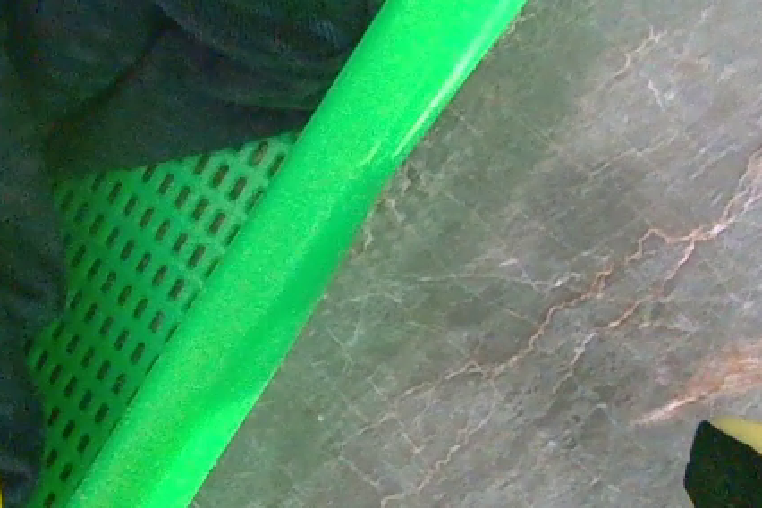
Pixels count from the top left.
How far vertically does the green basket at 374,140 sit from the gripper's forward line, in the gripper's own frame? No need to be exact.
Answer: 4 centimetres up
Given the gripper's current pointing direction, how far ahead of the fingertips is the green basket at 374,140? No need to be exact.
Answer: About 2 centimetres
